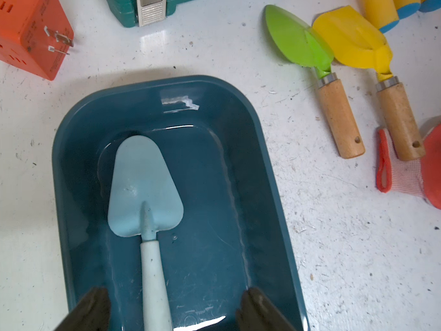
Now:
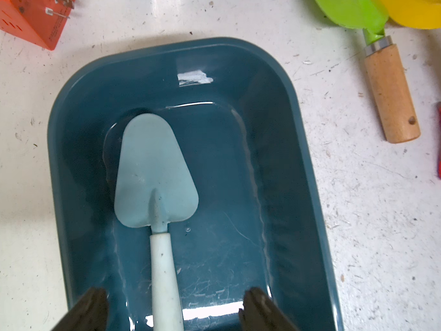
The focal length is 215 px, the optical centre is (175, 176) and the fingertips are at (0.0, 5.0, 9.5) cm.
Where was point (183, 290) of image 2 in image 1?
[171, 294]
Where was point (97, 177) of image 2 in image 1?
[92, 192]
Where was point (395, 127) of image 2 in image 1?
[345, 145]
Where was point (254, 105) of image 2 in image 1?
[228, 128]
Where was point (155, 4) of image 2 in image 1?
[143, 43]
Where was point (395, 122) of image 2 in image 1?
[345, 141]
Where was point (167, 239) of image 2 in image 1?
[156, 246]
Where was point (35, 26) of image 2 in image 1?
[39, 61]
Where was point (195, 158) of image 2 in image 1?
[180, 173]
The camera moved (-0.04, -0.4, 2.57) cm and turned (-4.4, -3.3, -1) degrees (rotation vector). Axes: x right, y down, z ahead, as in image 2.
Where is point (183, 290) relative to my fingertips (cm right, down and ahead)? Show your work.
Same point in image 1: (171, 294)
Lens distortion: small
Corrected for the turn = (171, 294) rotated by (4.4, 3.3, 1) degrees = (181, 273)
Parallax in y = 273 - 290 = -17 px
Pixels from centre = 273 - 176 = 97 px
Depth = (focal length * move down - pixels from centre * move ahead) / parallax = (215 * (-0.4) - 97 * 2.57) / (-17) = (-86 - 249.29) / (-17) = -335.29 / (-17) = 19.7 cm
Right of the camera ≈ 0.7 cm
Down from the camera ≈ 9.8 cm
Offset = (right, down, depth) - fingertips = (0.7, 9.8, 19.7) - (0.0, 5.0, 9.5) = (0.7, 4.8, 10.2) cm
Between the fingers? no
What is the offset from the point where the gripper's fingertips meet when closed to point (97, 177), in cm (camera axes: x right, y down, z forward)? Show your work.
Same point in image 1: (92, 192)
Lens distortion: small
Corrected for the turn = (92, 192) rotated by (4.4, 3.3, 1) degrees = (106, 174)
Parallax in x = 106 - 97 = 9 px, too small to triangulate
Estimated depth ≈ 19.0 cm
Right of the camera = (x - centre x) * depth / focal length = (97 - 175) * 19.0 / 215 = -6.9 cm
Down from the camera = (y - centre y) * depth / focal length = (177 - 176) * 19.0 / 215 = 0.1 cm
Offset = (right, down, depth) - fingertips = (-6.9, 0.1, 19.0) - (0.0, 5.0, 9.5) = (-6.9, -4.9, 9.5) cm
Between the fingers? no
